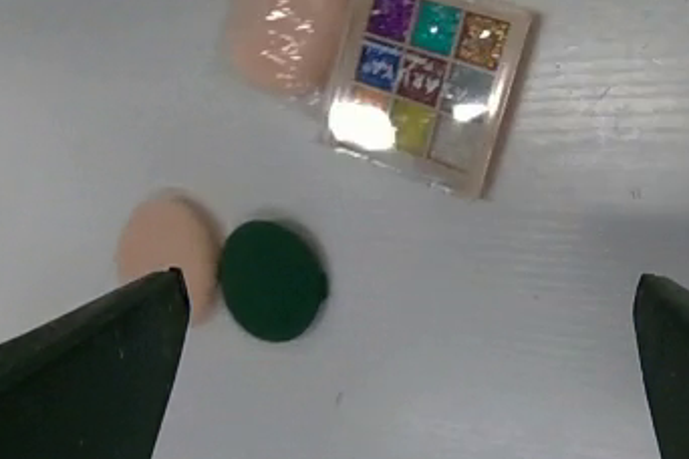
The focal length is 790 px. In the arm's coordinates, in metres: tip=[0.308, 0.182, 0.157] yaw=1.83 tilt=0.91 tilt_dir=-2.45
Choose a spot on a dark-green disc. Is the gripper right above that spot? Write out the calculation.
Dark-green disc: pixel (272, 280)
Where the gripper would land: (613, 227)
Offset right in the picture ≈ -0.138 m
Offset up in the picture ≈ -0.029 m
Picture right, in the arm's axes = (cos(yaw), sin(yaw)) = (cos(1.83), sin(1.83)) = (-0.256, 0.967)
Picture up, in the arm's axes = (-sin(yaw), cos(yaw)) = (-0.967, -0.256)
Move = offset right × picture right + offset up × picture up = -0.138 × (-0.256, 0.967) + (-0.029) × (-0.967, -0.256) = (0.063, -0.126) m
Target = tip + move = (0.308, 0.182) + (0.063, -0.126) = (0.371, 0.056) m
Distance to move = √(0.063² + (-0.126)²) = 0.141 m
Lined up (within 0.02 m)? 0.141 ≥ 0.02, so no
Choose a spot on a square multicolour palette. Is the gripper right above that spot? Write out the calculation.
Square multicolour palette: pixel (430, 59)
Where the gripper would land: (613, 227)
Offset right in the picture ≈ -0.067 m
Offset up in the picture ≈ 0.059 m
Picture right, in the arm's axes = (cos(yaw), sin(yaw)) = (cos(1.83), sin(1.83)) = (-0.256, 0.967)
Picture up, in the arm's axes = (-sin(yaw), cos(yaw)) = (-0.967, -0.256)
Move = offset right × picture right + offset up × picture up = -0.067 × (-0.256, 0.967) + 0.059 × (-0.967, -0.256) = (-0.040, -0.080) m
Target = tip + move = (0.308, 0.182) + (-0.040, -0.080) = (0.268, 0.102) m
Distance to move = √((-0.040)² + (-0.080)²) = 0.089 m
Lined up (within 0.02 m)? 0.089 ≥ 0.02, so no
